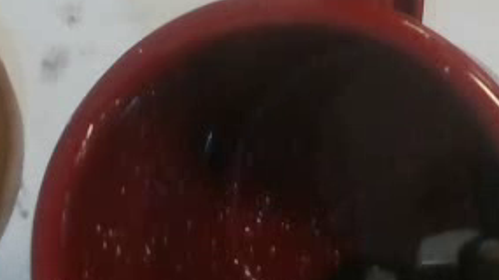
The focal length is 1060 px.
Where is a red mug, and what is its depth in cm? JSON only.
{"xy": [216, 214], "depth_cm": 22.6}
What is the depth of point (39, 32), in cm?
40.9
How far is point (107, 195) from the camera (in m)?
0.192
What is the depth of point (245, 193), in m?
0.231
